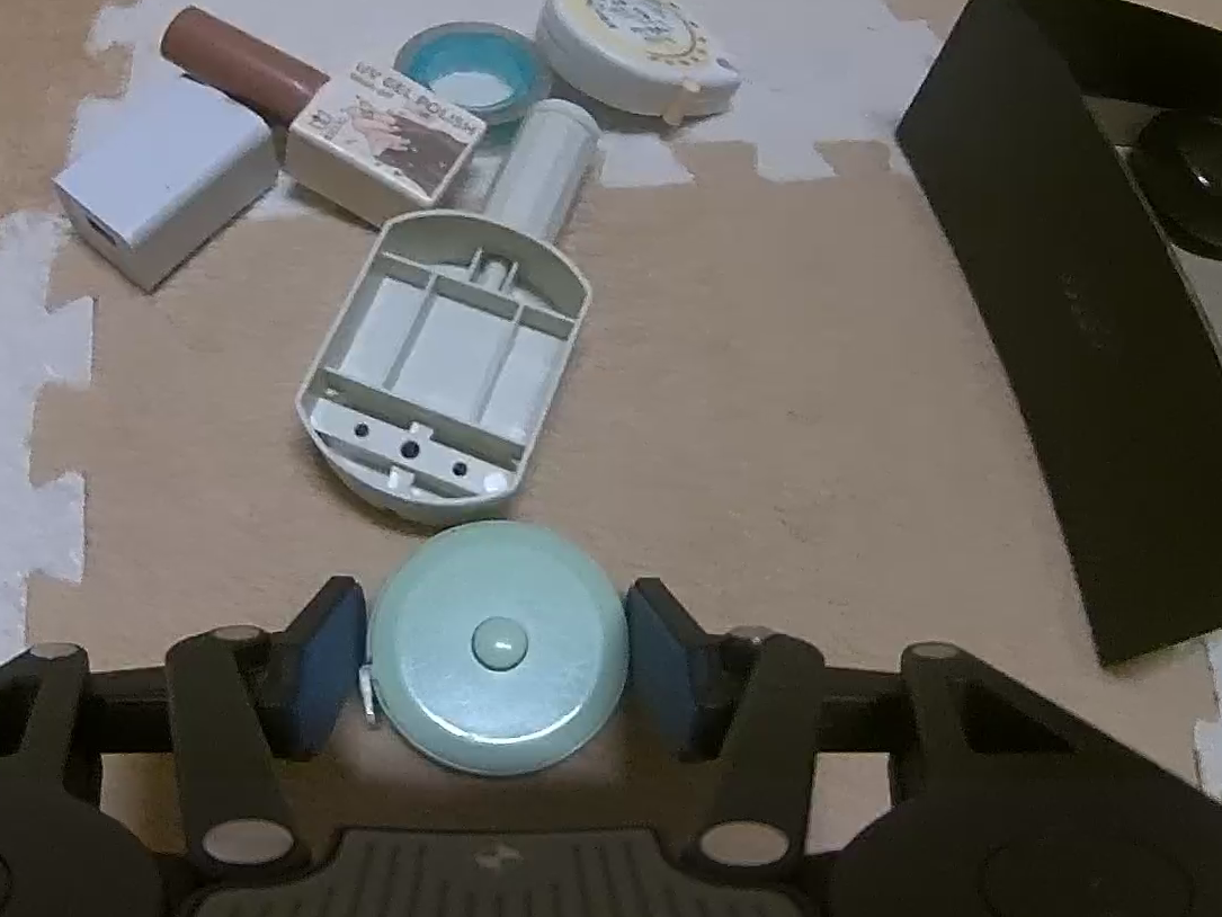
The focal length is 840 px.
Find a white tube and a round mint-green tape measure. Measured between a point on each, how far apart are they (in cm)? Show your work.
White tube: pixel (540, 167), depth ≈ 19.7 cm
Round mint-green tape measure: pixel (498, 646), depth ≈ 13.7 cm
Difference in the image plane ≈ 9.8 cm
Depth difference = 19.7 − 13.7 = 6.0 cm
Distance = √(difference in the image plane² + depth difference²) = √(9.8² + 6.0²) = 11.5 cm
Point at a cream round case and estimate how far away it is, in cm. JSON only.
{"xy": [634, 42], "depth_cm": 21.1}
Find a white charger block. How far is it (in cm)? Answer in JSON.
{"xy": [159, 194], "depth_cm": 18.2}
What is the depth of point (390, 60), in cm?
23.6
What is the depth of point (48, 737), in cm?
7.5
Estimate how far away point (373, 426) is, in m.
0.170
